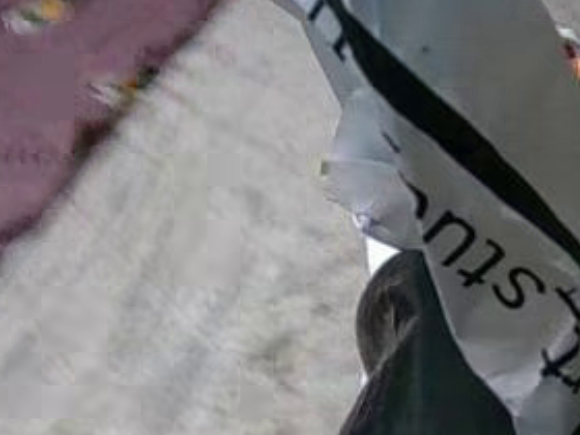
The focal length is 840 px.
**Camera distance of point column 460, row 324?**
2.4 in

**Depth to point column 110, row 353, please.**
27.5 in

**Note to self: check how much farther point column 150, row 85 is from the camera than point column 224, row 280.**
13.4 in

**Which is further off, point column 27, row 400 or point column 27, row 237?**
Point column 27, row 237

